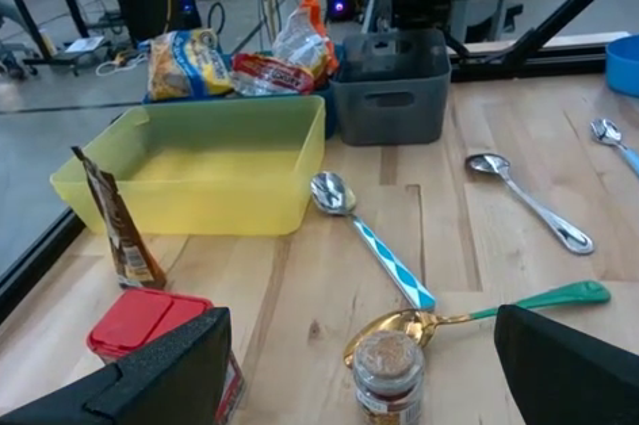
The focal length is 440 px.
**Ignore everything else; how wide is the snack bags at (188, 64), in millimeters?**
100 mm wide.

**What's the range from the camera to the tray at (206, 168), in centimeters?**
54.8 cm, roughly.

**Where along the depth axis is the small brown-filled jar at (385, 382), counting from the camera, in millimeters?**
Estimated at 234 mm.

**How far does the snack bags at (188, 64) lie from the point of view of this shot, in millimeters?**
That's 564 mm.

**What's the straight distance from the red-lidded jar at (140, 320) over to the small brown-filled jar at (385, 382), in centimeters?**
I get 14.1 cm.

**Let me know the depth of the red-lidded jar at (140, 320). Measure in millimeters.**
Its depth is about 247 mm.

